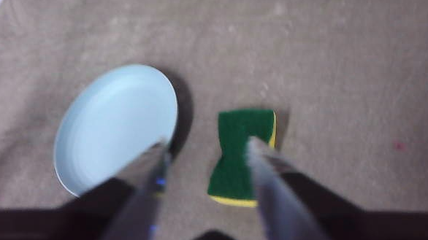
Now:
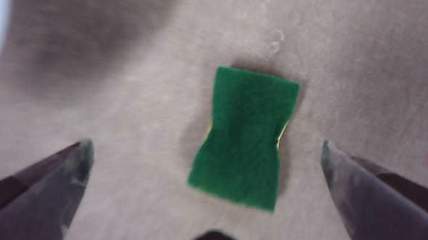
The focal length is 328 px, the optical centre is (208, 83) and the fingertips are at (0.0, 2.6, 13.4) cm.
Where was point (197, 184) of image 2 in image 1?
[213, 194]
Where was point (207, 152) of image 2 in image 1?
[218, 171]
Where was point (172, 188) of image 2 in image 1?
[204, 207]
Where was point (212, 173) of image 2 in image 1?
[222, 183]
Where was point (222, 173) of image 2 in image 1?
[229, 182]
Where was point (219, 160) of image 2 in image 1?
[226, 173]
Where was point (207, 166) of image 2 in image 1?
[219, 180]
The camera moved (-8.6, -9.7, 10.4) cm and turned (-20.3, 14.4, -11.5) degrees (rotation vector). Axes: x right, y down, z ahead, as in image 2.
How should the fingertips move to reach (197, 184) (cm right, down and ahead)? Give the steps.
Same point in image 1: (213, 194)
Lens distortion: small
With the camera's turn undone = (213, 194) rotated by (20.3, -14.4, 11.5) degrees = (120, 66)
Shift in y = 66 - 184 = -118 px
Pixels from centre = 66 - 83 = -17 px
Depth = (focal length * move down - pixels from centre * move ahead) / shift = (328 * (-9.7) - (-17) * 10.4) / (-118) = (-3181.6 - (-176.8)) / (-118) = -3004.8 / (-118) = 25.5 cm
Right of the camera = (x - centre x) * depth / focal length = (197 - 208) * 25.5 / 328 = -0.9 cm
Down from the camera = (y - centre y) * depth / focal length = (184 - 83) * 25.5 / 328 = 7.9 cm
From the fingertips = (right, down, depth) - fingertips = (-0.9, 7.9, 25.5) - (0.0, 2.6, 13.4) = (-0.9, 5.3, 12.1) cm
If I closed now, would that point be between the fingertips? no
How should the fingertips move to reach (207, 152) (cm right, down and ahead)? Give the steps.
Same point in image 1: (218, 171)
Lens distortion: small
With the camera's turn undone = (218, 171) rotated by (20.3, -14.4, 11.5) degrees = (129, 45)
Shift in y = 45 - 152 = -107 px
Pixels from centre = 45 - 83 = -38 px
Depth = (focal length * move down - pixels from centre * move ahead) / shift = (328 * (-9.7) - (-38) * 10.4) / (-107) = (-3181.6 - (-395.2)) / (-107) = -2786.4 / (-107) = 26.0 cm
Right of the camera = (x - centre x) * depth / focal length = (207 - 208) * 26.0 / 328 = -0.1 cm
Down from the camera = (y - centre y) * depth / focal length = (152 - 83) * 26.0 / 328 = 5.5 cm
From the fingertips = (right, down, depth) - fingertips = (-0.1, 5.5, 26.0) - (0.0, 2.6, 13.4) = (-0.1, 2.9, 12.6) cm
If I closed now, would that point be between the fingertips? no
